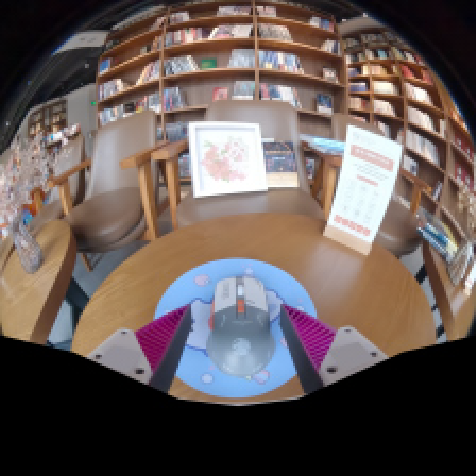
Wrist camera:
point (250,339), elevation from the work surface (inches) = 1.6
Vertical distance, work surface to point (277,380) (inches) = 0.0
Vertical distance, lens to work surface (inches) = 8.3
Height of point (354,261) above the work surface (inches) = 0.0
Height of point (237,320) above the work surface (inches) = 1.8
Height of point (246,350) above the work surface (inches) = 1.5
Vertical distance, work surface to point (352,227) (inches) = 1.3
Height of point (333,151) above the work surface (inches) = 4.5
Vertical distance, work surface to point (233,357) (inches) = 1.3
